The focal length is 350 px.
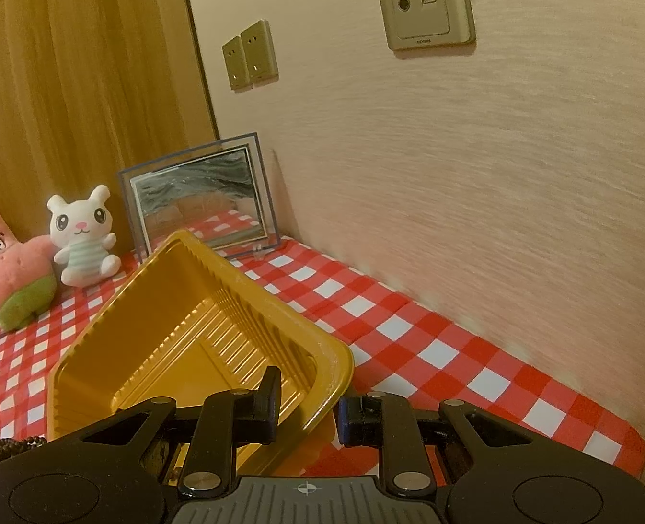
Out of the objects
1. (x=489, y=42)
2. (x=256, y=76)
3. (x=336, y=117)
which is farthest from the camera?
(x=256, y=76)

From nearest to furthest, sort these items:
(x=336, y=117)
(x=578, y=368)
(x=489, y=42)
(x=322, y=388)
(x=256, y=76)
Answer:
1. (x=322, y=388)
2. (x=489, y=42)
3. (x=578, y=368)
4. (x=336, y=117)
5. (x=256, y=76)

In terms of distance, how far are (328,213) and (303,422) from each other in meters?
0.379

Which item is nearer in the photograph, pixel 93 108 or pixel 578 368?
pixel 578 368

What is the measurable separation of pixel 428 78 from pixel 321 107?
0.539 feet

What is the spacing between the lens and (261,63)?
450mm

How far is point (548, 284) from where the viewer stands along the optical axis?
0.230m

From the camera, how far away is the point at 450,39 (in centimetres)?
21.4

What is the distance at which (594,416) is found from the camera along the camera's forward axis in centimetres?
19.9

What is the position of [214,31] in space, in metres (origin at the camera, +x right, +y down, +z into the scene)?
(-0.191, -0.430, 0.544)

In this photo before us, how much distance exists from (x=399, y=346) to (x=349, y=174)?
19.8 centimetres

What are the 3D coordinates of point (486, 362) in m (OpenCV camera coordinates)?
(0.143, 0.084, 0.280)

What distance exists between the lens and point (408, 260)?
36.8 cm

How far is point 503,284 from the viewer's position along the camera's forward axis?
0.882 ft

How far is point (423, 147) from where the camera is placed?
29.2 centimetres

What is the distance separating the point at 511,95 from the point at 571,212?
87 millimetres

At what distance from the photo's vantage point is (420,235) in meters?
0.337

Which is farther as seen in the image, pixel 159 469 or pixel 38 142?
pixel 38 142

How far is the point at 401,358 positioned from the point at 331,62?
0.306 meters

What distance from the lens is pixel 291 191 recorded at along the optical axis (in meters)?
0.535

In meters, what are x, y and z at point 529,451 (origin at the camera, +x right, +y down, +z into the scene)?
(0.045, 0.039, 0.059)

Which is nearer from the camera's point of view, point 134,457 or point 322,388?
point 134,457

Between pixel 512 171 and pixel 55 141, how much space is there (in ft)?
2.385
